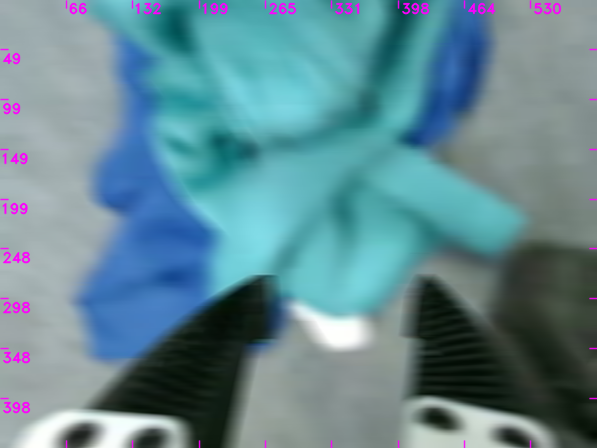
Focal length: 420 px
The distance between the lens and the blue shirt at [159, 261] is 247mm.
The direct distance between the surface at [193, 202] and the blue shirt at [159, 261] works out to 43mm.
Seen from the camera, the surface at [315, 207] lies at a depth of 223mm.
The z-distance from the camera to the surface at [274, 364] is 252mm.
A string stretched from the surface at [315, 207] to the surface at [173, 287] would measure 98mm.
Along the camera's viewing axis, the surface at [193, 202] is 235mm out.
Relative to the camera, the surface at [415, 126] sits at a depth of 230mm.
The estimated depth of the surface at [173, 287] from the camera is 250mm.
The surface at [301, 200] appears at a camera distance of 220mm.
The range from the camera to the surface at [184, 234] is 247mm.
